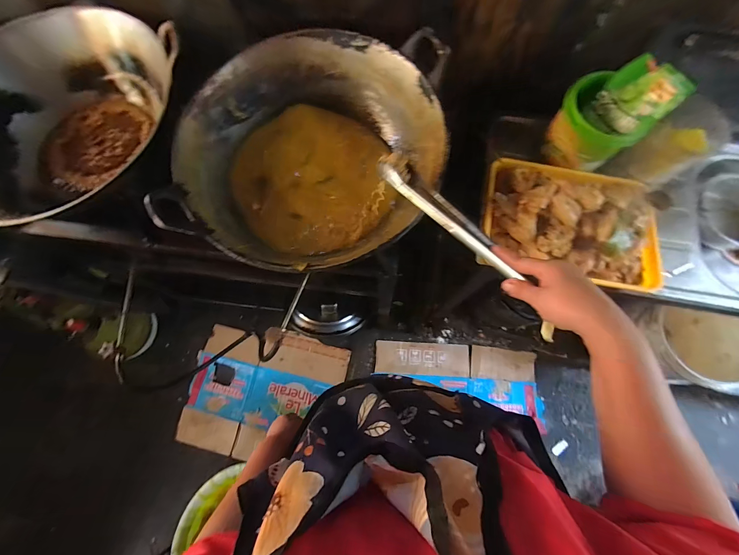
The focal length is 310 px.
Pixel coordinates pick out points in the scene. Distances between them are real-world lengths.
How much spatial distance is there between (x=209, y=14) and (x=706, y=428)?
2.196 meters

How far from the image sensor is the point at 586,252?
637 millimetres

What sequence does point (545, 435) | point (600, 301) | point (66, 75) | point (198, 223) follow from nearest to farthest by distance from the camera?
point (600, 301)
point (198, 223)
point (66, 75)
point (545, 435)

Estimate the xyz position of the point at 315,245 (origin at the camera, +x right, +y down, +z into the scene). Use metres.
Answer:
(-0.115, -0.069, 0.661)

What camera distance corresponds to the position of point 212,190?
667mm

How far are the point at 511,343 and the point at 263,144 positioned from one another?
1.156m

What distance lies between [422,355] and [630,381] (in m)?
1.061

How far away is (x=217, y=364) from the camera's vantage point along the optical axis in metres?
1.413

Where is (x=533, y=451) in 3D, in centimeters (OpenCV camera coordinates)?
(19.6, 20.8, 37.4)

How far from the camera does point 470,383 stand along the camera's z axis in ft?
4.308

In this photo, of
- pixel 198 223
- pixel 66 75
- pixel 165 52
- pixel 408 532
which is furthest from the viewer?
pixel 66 75

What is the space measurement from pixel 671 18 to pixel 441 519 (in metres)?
0.938

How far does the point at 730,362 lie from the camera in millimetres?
1003

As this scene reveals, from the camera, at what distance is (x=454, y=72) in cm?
74.2

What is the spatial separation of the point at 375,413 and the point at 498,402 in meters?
1.158

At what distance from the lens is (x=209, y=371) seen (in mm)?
1386

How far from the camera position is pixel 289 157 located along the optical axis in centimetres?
73.5

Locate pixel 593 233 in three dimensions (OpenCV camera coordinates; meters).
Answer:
(0.445, -0.088, 0.621)

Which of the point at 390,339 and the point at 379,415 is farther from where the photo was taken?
the point at 390,339

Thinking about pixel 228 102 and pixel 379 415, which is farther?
pixel 228 102

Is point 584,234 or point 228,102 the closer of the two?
point 584,234

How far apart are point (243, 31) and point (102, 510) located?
216.9 centimetres

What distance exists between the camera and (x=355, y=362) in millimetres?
1334
